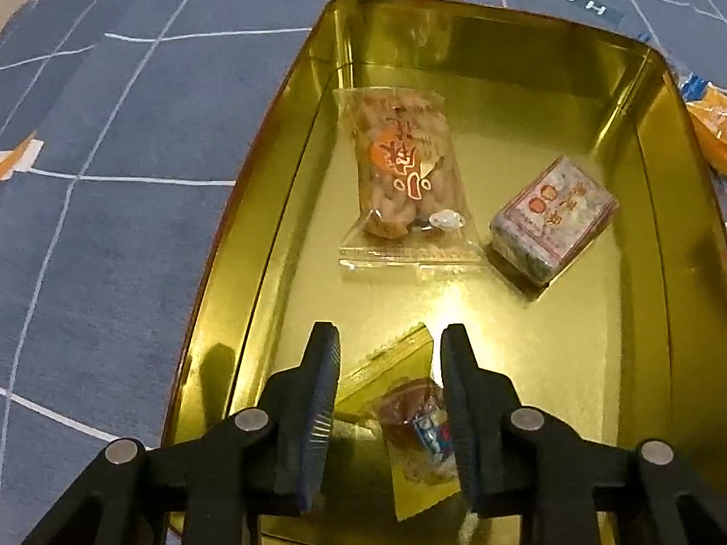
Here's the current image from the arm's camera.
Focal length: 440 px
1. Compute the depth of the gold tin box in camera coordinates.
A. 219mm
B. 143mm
B
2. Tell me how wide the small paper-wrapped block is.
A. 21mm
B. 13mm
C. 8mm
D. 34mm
D
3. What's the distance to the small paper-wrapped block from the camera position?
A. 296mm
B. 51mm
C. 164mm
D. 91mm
C
